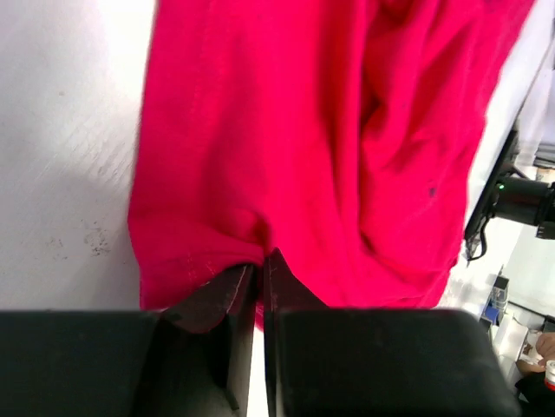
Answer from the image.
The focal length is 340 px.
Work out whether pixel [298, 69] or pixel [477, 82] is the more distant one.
Pixel [477, 82].
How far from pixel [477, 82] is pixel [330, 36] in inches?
5.6 inches.
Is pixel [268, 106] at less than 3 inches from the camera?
No.
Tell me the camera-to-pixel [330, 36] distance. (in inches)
5.6 inches.
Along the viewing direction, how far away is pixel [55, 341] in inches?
1.3 inches.
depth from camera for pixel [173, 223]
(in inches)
4.4 inches.
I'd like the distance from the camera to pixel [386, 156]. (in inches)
7.1 inches.
